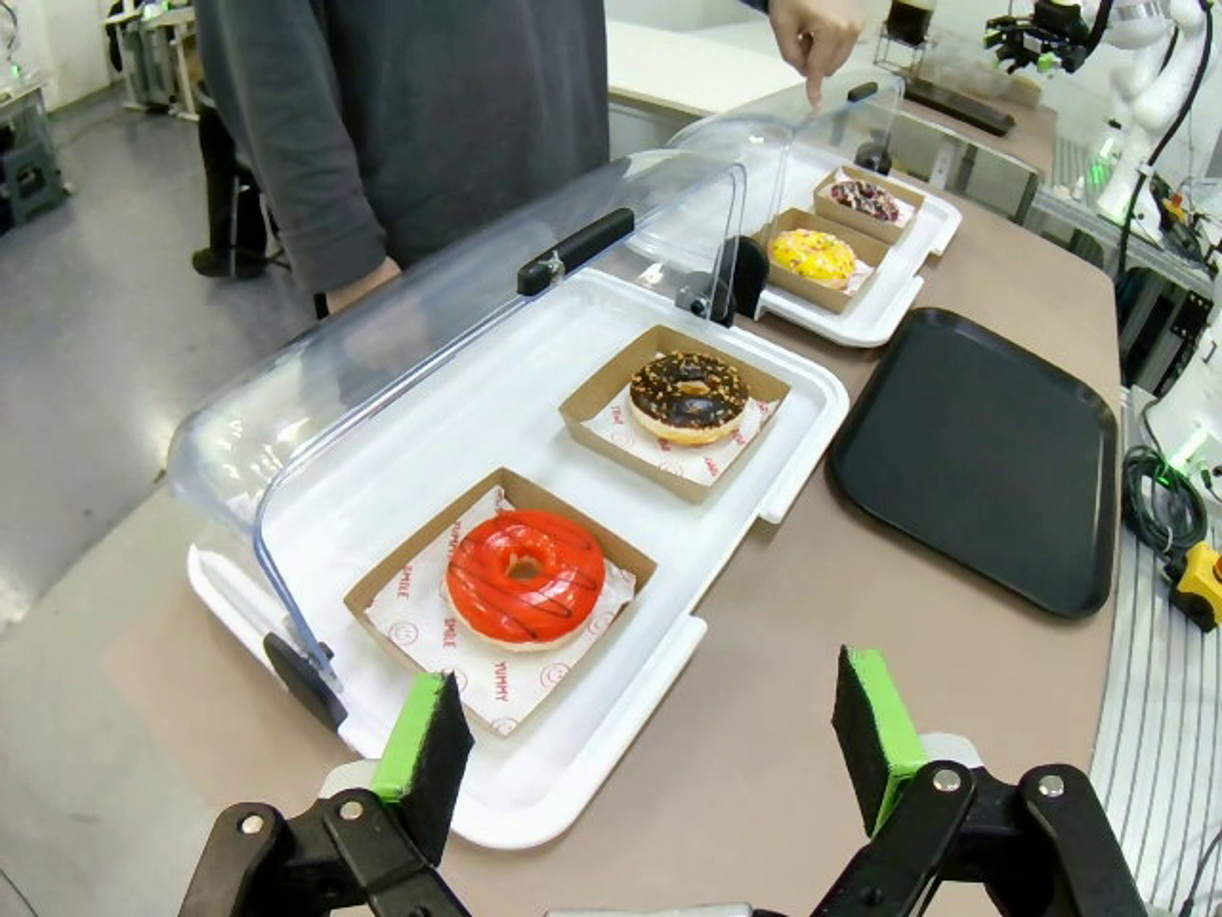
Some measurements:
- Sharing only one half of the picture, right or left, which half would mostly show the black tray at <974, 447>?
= right
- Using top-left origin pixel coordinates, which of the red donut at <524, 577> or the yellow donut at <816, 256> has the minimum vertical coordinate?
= the yellow donut
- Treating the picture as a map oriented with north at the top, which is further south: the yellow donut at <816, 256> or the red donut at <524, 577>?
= the red donut
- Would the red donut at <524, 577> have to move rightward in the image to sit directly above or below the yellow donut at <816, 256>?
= yes
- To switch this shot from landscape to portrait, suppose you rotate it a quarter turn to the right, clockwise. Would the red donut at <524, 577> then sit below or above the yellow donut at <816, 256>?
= above
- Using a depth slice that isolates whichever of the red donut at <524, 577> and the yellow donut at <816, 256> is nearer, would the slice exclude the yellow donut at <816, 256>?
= yes
